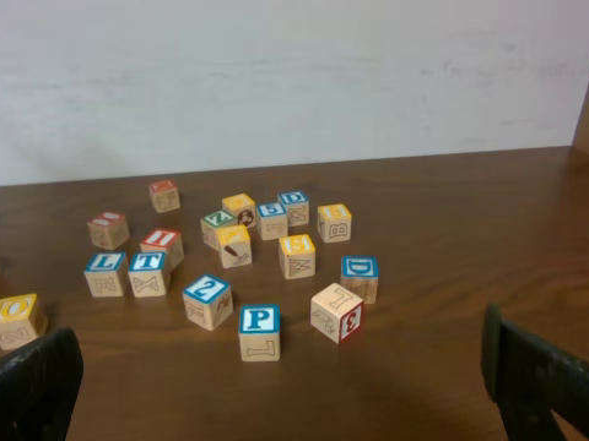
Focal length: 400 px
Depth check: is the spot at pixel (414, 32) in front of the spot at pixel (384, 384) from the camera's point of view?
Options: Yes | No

No

